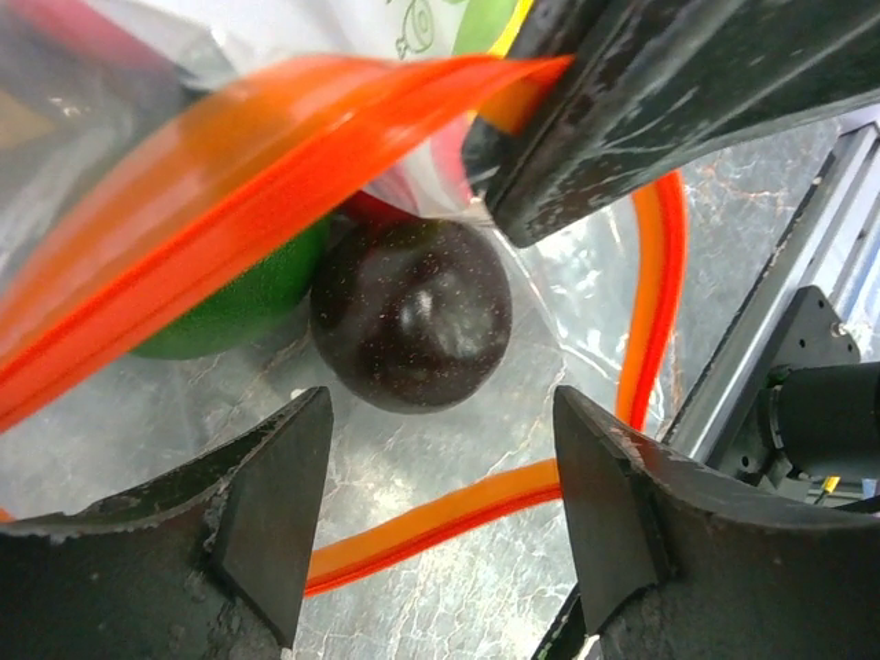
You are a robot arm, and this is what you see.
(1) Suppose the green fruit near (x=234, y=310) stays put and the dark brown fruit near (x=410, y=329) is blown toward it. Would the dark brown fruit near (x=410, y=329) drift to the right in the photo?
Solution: no
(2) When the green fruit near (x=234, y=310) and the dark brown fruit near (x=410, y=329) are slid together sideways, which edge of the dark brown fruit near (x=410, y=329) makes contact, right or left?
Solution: left
